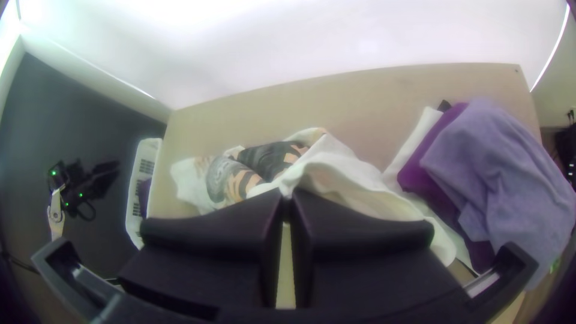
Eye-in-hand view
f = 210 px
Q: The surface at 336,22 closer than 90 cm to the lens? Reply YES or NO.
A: YES.
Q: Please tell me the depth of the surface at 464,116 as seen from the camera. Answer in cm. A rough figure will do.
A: The depth is 18 cm.
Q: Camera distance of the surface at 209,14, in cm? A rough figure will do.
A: Close to 44 cm.
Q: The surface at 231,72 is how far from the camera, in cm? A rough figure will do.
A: About 70 cm.
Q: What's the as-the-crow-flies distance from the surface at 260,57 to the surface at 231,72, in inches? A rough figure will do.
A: ~6 in
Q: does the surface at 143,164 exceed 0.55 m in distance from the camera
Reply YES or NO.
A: YES.
